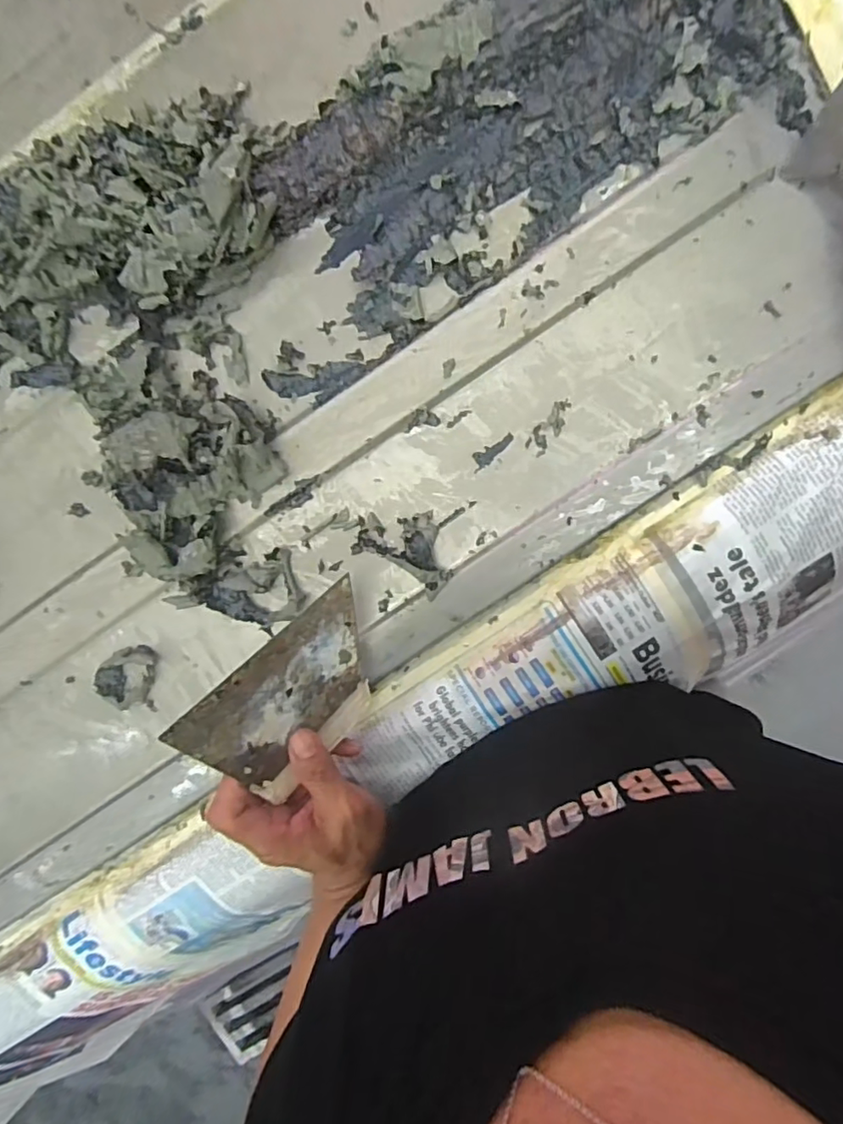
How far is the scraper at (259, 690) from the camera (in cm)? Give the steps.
Edges: (162, 743), (350, 580)
Actual size: about 15.7 cm
Size in the image = sqrt((350 - 162)^2 + (743 - 580)^2) = 249 px
Focal length: about 580 px
Depth = focal length * actual size / size in the image = 580 * 15.7 / 249 = 36.6 cm
